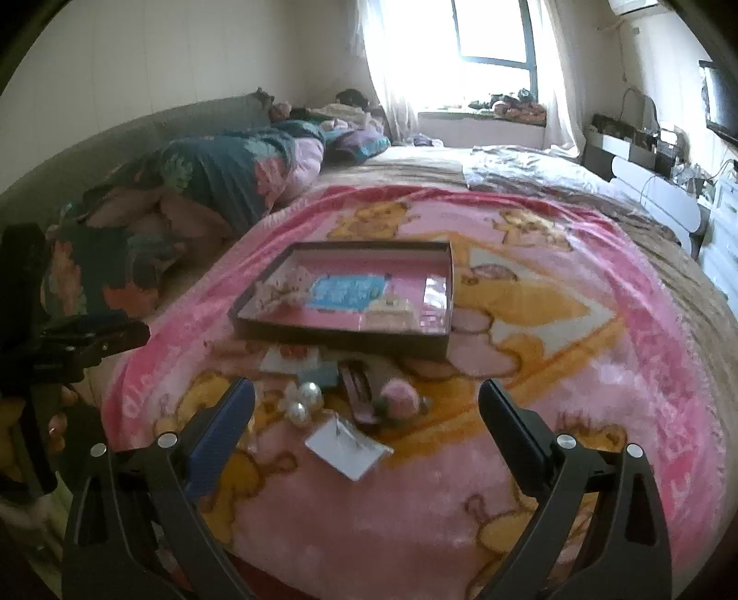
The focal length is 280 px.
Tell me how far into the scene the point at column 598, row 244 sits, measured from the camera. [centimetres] 47.0 cm
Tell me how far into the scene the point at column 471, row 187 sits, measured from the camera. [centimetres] 77.6 cm
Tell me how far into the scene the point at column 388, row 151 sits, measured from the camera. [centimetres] 153.0 cm
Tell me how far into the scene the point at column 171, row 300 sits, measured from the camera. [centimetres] 52.5 cm
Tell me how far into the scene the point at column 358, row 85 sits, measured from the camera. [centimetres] 223.7 cm
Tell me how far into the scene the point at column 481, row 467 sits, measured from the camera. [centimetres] 20.3 cm
